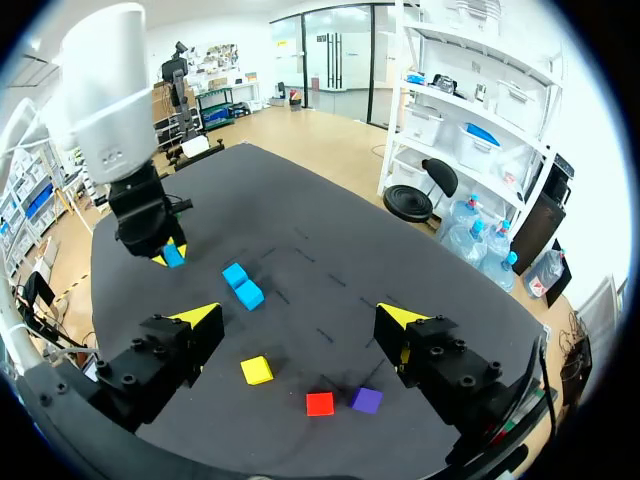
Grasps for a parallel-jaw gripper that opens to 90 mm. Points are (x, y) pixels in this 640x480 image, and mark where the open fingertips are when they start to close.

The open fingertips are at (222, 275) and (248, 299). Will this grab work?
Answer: No

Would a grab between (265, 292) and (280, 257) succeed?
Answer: No

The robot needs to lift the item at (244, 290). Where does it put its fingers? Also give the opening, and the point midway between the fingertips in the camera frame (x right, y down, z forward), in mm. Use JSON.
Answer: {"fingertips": [[237, 319], [266, 279]], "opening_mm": 81, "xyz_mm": [-83, 102, 310]}

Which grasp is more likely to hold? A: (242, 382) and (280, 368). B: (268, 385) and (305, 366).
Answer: A

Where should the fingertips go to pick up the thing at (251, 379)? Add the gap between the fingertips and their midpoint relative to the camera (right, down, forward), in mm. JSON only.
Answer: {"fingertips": [[241, 377], [278, 366]], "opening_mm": 54, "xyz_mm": [-61, 185, 231]}

